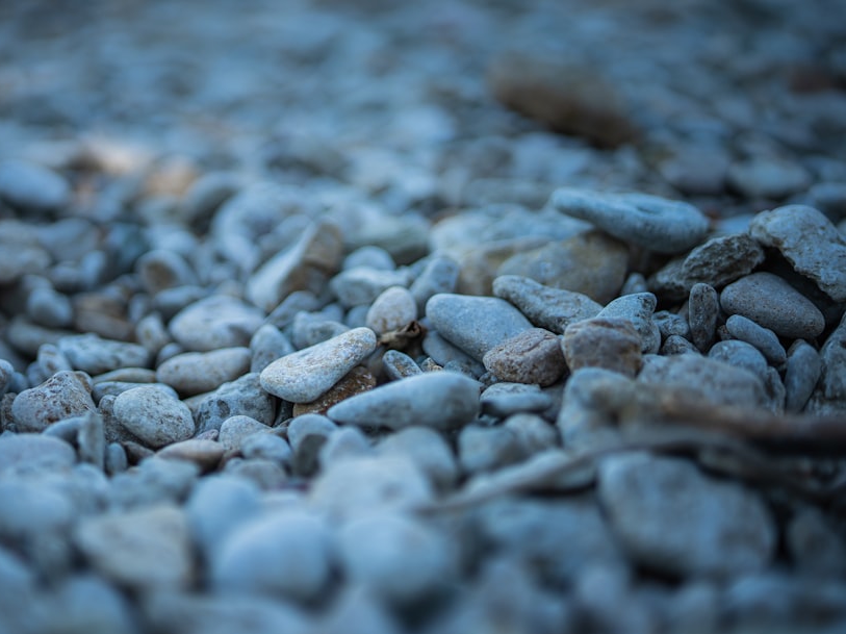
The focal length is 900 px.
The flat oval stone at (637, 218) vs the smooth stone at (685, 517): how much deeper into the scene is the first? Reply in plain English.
The gap is 13.4 centimeters.
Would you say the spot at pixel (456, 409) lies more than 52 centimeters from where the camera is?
no
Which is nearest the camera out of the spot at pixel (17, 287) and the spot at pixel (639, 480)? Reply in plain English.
The spot at pixel (639, 480) is in front.
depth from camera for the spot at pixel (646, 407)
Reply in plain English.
30.3 centimeters, roughly.
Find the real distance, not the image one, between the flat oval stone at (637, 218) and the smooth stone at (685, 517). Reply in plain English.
Close to 17.7 centimeters.
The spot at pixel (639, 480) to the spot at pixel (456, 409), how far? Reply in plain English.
7.2 centimeters
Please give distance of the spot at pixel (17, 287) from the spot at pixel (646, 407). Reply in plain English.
I'd say 33.4 centimeters.
